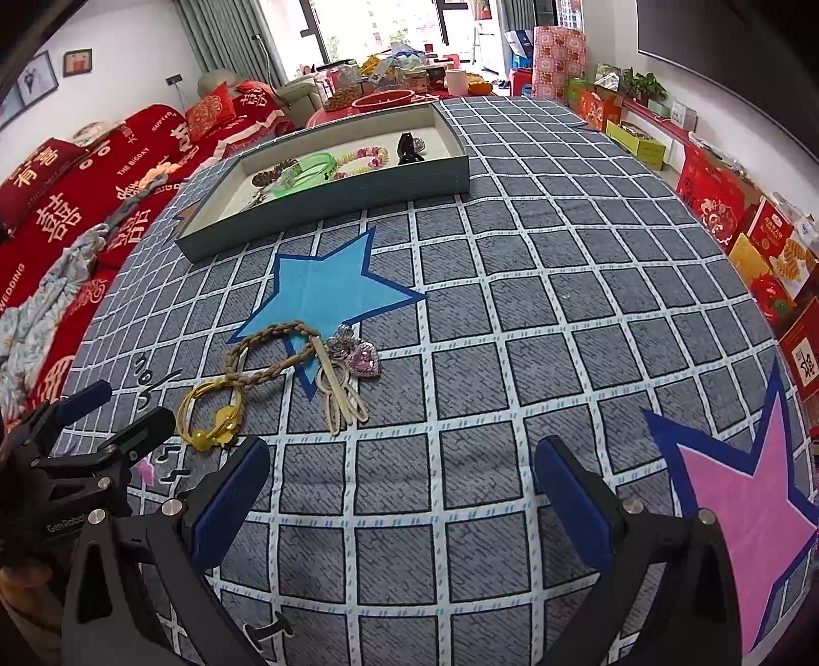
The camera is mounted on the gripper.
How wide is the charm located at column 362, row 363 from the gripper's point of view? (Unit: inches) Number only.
0.7

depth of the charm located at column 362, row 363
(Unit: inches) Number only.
6.3

